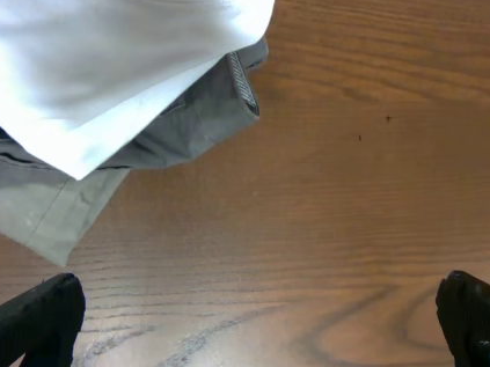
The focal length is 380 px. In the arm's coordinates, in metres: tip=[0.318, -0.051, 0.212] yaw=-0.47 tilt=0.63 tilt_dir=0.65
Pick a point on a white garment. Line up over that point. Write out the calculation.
White garment: at (65, 37)
Going straight down, the gripper lands at: (177, 227)
Offset right in the image ≈ -0.069 m
Offset up in the image ≈ 0.102 m
Image right, in the arm's axes = (cos(yaw), sin(yaw)) = (cos(-0.47), sin(-0.47)) = (0.892, -0.453)
Image up, in the arm's axes = (-sin(yaw), cos(yaw)) = (0.453, 0.892)
Move = offset right × image right + offset up × image up = -0.069 × (0.892, -0.453) + 0.102 × (0.453, 0.892) = (-0.015, 0.122) m
Target = tip + move = (0.318, -0.051) + (-0.015, 0.122) = (0.303, 0.071) m
Distance to move = √((-0.015)² + 0.122²) = 0.123 m
Lined up before moving (within 0.02 m)? 0.123 ≥ 0.02, so no
